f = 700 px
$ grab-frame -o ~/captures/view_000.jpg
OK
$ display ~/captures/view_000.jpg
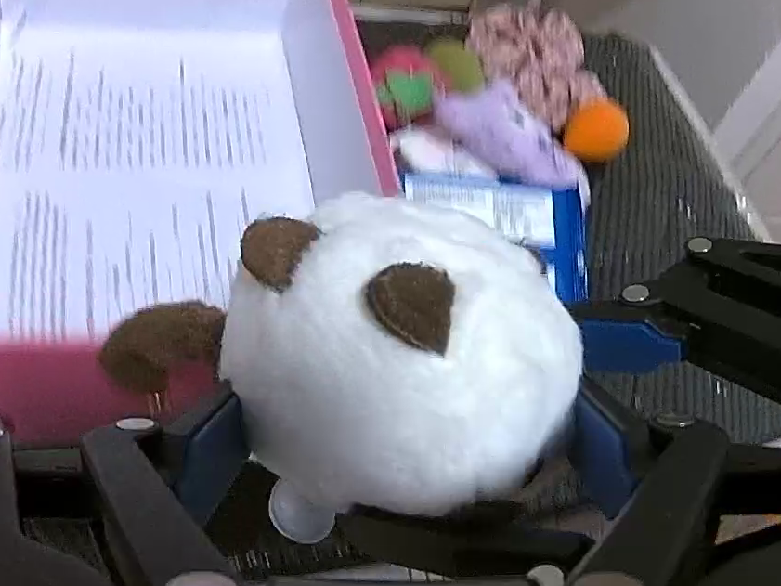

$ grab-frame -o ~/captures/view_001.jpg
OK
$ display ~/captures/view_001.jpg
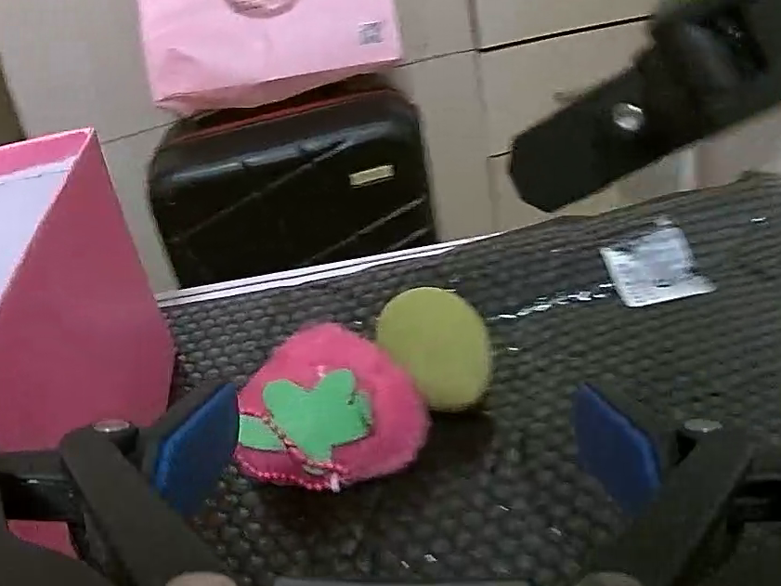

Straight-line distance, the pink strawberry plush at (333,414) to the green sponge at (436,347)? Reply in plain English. In the real scene, the pink strawberry plush at (333,414) and the green sponge at (436,347) are separated by 4.6 cm, point to point.
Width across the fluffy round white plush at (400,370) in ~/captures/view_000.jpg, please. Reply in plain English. Measured across, the fluffy round white plush at (400,370) in ~/captures/view_000.jpg comes to 6.5 cm.
